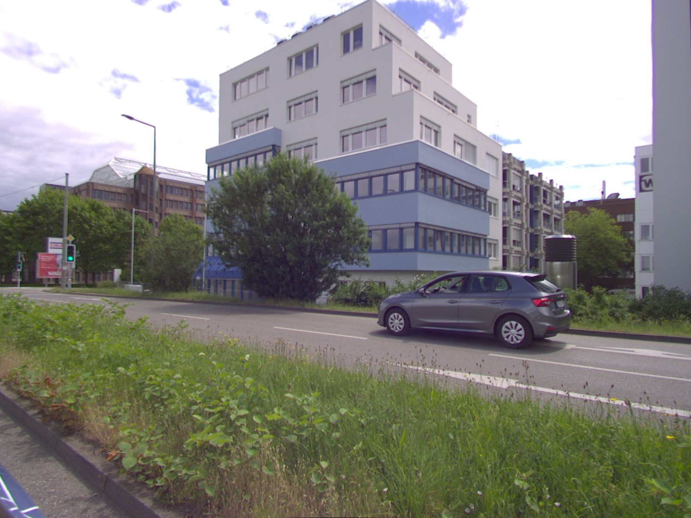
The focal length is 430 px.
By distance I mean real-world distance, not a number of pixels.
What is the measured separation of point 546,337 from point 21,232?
238 feet

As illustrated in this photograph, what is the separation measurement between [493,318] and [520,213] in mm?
54648

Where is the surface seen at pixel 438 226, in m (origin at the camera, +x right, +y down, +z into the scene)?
(6.21, -2.12, 28.84)

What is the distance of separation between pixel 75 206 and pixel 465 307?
67.8 m

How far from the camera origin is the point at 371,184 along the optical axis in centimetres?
2937

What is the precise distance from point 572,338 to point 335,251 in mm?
10465

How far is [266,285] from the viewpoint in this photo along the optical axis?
17.8m

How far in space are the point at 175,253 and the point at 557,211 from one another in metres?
66.7

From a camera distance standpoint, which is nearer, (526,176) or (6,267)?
(526,176)

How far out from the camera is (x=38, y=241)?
61124mm

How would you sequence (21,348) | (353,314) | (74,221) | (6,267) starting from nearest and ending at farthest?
(21,348) → (353,314) → (74,221) → (6,267)

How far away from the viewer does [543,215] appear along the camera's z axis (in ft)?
213

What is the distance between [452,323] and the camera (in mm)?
8767

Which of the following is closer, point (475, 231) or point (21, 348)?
point (21, 348)

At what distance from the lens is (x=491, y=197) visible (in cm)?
3851

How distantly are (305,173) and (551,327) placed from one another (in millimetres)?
11284

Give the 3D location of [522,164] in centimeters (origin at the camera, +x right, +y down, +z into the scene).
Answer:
(2386, -1234, 5847)

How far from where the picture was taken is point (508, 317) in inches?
318

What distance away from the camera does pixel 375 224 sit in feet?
94.3

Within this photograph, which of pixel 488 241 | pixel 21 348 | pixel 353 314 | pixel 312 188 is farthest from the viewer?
pixel 488 241

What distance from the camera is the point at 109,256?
62.0 m

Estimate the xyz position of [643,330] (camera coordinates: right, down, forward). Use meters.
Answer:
(6.43, 1.49, 9.43)

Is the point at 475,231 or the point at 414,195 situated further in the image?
the point at 475,231
